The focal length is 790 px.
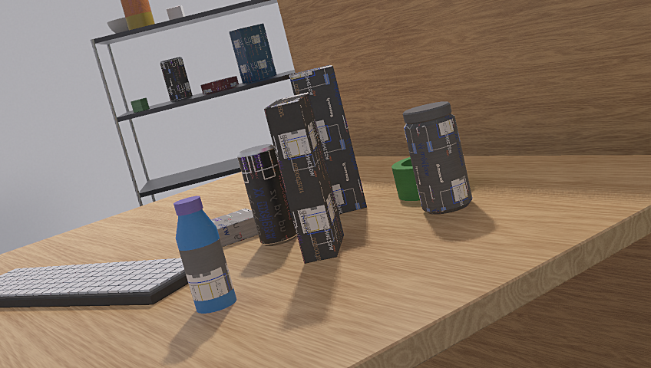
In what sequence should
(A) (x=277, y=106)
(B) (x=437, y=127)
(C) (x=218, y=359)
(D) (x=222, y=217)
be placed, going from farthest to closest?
(D) (x=222, y=217) > (B) (x=437, y=127) > (A) (x=277, y=106) > (C) (x=218, y=359)

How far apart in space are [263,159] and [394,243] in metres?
0.222

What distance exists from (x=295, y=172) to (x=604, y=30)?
0.551 m

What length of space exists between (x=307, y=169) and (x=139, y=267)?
0.995 ft

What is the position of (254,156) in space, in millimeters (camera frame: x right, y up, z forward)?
(-95, 37, 1051)

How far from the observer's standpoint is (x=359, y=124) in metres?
1.750

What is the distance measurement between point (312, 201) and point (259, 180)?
5.56 inches

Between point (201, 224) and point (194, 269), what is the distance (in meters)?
0.050

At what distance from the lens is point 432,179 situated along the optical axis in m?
1.014

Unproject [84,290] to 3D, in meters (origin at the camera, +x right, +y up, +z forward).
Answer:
(-0.315, -0.139, 1.026)

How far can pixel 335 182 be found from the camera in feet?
3.795

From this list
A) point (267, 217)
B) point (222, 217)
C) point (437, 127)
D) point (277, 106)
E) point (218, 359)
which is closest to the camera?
point (218, 359)

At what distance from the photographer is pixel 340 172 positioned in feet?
3.789

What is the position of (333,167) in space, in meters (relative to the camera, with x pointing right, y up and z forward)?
(0.012, 0.024, 1.153)

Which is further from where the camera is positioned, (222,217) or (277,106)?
(222,217)

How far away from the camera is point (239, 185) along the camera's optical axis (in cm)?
162.9

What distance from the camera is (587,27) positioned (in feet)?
3.913

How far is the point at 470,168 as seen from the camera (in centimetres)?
125.7

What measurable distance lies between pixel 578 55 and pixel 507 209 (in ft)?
1.239

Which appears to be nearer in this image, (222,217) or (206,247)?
(206,247)

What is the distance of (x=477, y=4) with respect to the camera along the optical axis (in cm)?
135.8

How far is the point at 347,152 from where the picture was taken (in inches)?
45.27

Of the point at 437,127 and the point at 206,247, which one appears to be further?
the point at 437,127
